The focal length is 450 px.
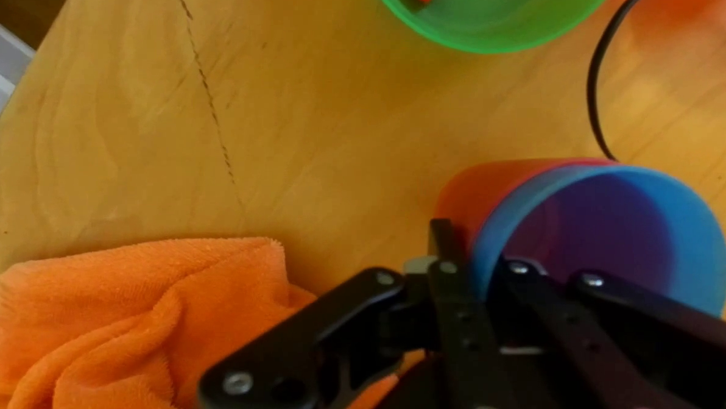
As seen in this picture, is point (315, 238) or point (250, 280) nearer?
point (250, 280)

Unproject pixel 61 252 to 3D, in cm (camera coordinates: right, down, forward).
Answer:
(-17.4, 2.8, 26.3)

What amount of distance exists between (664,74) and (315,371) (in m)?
0.241

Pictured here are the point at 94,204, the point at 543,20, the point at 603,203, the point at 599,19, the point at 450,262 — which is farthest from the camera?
the point at 94,204

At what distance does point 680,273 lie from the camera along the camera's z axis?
152 mm

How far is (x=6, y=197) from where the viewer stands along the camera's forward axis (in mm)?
256

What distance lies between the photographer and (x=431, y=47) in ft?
0.754

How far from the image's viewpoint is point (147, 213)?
10.05 inches

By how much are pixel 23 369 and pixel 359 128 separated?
24.3 cm

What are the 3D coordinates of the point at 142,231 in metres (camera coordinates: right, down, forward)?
(-0.125, 0.016, 0.258)

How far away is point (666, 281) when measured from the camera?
0.512ft

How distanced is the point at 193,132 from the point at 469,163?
15.1 centimetres

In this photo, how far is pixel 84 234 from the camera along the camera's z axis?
260mm

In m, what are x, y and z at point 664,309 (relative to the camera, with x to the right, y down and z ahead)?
(0.072, 0.025, 0.105)

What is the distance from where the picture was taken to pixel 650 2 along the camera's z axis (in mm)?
223

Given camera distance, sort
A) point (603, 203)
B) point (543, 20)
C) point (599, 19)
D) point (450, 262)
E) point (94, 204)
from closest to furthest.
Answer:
point (450, 262) < point (603, 203) < point (543, 20) < point (599, 19) < point (94, 204)

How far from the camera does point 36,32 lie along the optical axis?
3.247 ft

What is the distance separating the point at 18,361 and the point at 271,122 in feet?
0.681

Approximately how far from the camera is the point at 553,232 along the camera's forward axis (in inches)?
8.30

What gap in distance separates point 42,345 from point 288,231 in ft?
0.537

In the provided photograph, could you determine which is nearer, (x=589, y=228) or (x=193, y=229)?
(x=589, y=228)

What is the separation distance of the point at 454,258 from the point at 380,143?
0.121 m
